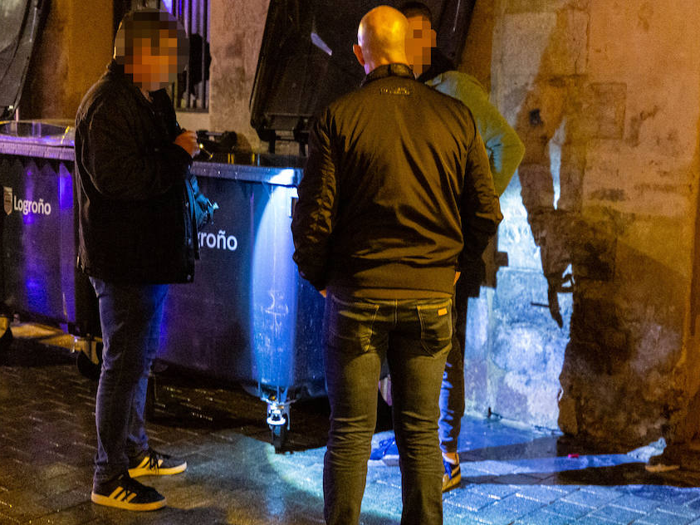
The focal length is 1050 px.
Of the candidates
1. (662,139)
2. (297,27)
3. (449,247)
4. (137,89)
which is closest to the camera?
(449,247)

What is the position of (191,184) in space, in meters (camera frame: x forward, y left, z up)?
(4.86, 0.73, 0.36)

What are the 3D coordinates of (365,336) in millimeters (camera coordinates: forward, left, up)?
(3585, -54, -252)

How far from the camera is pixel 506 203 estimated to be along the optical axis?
19.9 ft

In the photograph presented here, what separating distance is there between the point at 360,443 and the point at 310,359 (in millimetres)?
1933

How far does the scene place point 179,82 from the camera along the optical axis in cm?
850

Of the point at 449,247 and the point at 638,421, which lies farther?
the point at 638,421

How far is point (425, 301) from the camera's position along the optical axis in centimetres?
360

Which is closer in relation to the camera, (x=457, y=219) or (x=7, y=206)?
(x=457, y=219)

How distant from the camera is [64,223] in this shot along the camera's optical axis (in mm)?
6890

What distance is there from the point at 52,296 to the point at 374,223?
4093mm

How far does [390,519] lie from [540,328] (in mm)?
1844

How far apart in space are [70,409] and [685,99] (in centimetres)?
385

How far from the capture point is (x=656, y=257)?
550 centimetres

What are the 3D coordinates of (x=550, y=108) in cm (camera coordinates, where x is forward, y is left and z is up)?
(584, -112, 85)

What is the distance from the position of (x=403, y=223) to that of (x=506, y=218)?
260cm

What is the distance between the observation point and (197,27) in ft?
29.0

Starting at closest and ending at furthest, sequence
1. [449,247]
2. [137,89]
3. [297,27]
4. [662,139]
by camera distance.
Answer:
[449,247] < [137,89] < [662,139] < [297,27]

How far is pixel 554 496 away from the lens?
4.93 m

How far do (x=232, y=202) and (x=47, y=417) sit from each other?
5.43 ft

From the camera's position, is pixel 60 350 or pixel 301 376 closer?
pixel 301 376

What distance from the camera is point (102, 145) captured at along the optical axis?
14.0 ft

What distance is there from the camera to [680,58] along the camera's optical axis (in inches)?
210
